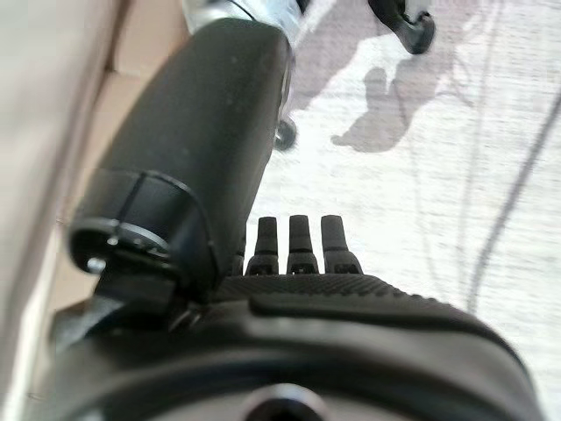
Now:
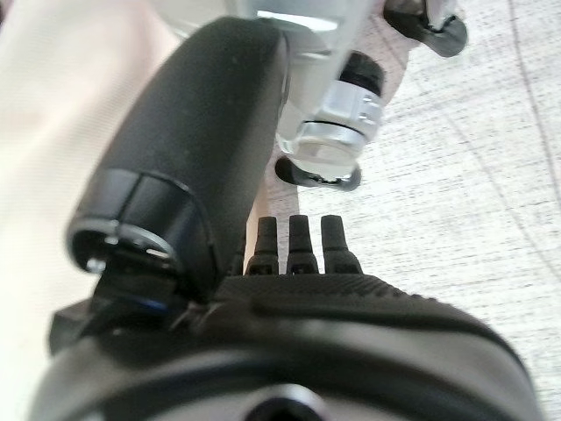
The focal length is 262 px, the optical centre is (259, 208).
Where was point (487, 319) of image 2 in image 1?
hidden
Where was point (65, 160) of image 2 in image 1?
out of view
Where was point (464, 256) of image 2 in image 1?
[360, 234]
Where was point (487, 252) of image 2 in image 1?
[382, 235]
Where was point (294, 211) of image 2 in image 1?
hidden
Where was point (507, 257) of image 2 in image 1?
[396, 245]
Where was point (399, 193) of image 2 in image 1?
[326, 159]
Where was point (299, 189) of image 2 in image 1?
hidden
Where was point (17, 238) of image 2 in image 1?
out of view
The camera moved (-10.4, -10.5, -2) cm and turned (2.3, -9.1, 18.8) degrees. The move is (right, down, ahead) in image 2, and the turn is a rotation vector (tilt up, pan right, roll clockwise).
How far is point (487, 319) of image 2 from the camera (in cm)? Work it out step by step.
In image 1: hidden, so can't triangulate
Estimated depth ≈ 50.4 cm
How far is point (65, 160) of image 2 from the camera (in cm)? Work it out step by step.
In image 1: out of view, so can't triangulate
Estimated depth ≈ 30.3 cm
